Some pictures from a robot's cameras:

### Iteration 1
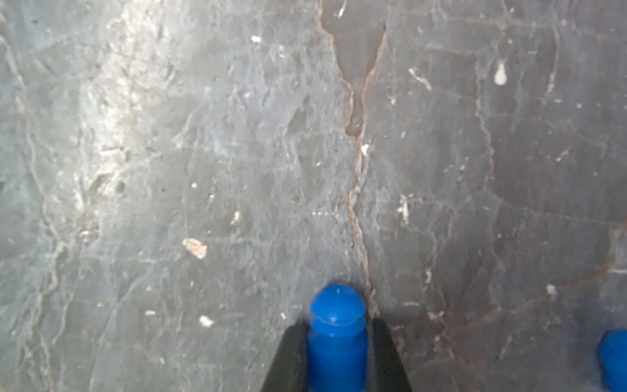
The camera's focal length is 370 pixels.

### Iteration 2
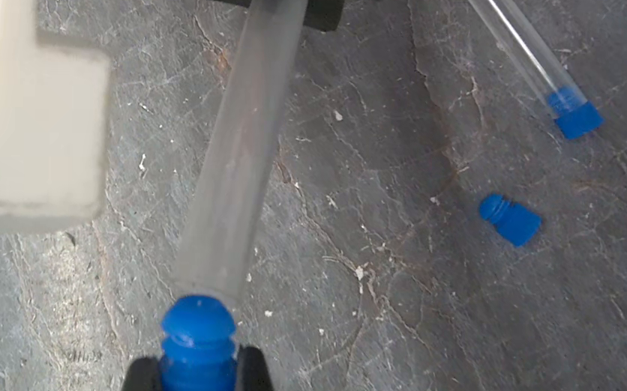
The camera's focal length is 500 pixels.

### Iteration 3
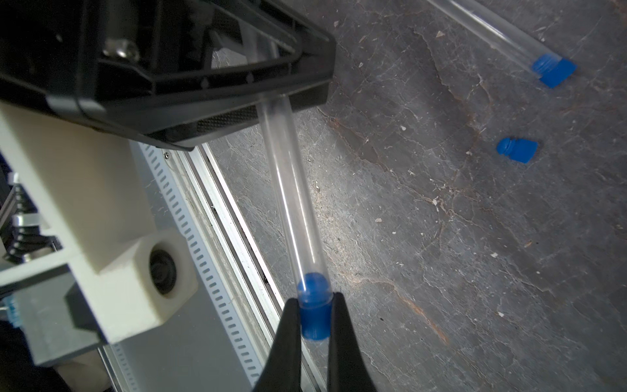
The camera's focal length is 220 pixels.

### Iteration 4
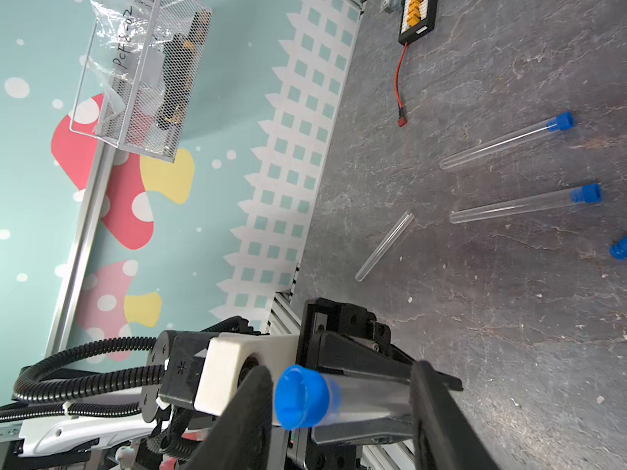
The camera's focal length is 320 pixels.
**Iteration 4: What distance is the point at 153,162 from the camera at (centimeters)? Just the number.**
66.4

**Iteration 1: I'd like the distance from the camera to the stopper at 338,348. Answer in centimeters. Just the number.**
9.4

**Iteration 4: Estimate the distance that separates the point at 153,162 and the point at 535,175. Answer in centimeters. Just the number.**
65.9

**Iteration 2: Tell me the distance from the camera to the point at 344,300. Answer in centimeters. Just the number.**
26.3

